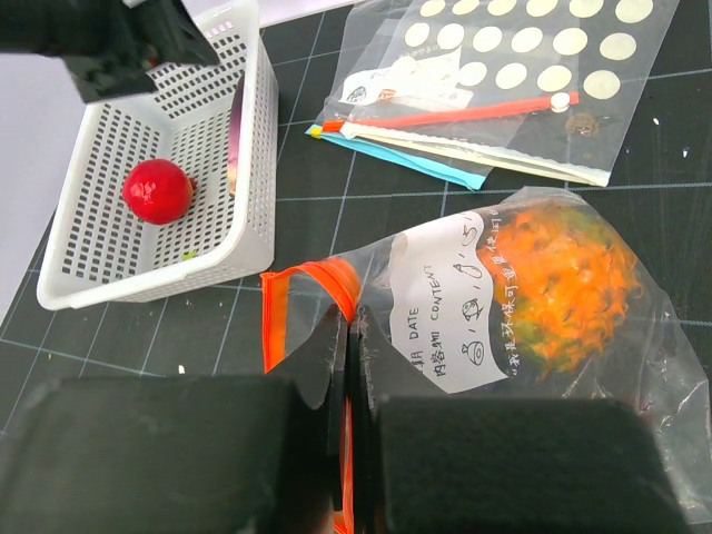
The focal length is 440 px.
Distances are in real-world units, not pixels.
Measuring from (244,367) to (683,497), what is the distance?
356 mm

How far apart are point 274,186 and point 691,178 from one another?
388 mm

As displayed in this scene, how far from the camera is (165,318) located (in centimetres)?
50.3

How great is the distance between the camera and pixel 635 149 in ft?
1.156

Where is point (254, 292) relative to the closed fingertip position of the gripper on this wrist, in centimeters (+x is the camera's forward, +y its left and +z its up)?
(31.4, 10.7, -0.9)

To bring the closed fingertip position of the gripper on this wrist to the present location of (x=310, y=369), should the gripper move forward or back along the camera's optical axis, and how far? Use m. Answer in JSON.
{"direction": "back", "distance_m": 0.060}

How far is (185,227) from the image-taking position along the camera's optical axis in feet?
1.776

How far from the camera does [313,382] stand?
0.083 metres

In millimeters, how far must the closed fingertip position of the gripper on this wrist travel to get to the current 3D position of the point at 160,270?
289

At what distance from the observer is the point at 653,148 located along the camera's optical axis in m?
0.346

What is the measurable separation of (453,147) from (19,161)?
70.3 cm

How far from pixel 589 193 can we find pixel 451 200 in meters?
0.115

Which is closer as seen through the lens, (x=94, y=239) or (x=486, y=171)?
(x=486, y=171)

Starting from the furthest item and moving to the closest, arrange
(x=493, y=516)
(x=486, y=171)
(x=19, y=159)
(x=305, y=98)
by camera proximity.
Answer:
(x=19, y=159), (x=305, y=98), (x=486, y=171), (x=493, y=516)

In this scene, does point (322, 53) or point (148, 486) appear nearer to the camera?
point (148, 486)

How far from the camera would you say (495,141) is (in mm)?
404

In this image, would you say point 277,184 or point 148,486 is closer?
point 148,486

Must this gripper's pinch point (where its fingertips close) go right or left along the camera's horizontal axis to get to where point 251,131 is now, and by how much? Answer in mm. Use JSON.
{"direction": "left", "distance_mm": 97}

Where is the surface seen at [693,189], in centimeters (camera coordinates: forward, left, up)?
(32.3, -25.2, 5.8)

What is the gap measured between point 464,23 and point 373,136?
16.1cm

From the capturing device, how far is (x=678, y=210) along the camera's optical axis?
1.057 ft

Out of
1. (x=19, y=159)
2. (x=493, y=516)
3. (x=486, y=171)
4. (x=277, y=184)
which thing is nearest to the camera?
(x=493, y=516)

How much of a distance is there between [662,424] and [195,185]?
53.8 cm

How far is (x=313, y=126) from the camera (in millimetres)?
515

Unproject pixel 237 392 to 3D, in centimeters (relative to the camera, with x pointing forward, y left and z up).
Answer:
(3.4, 0.9, -1.0)

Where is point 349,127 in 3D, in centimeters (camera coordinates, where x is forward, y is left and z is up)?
(47.7, 0.8, 15.2)

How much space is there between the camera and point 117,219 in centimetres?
55.5
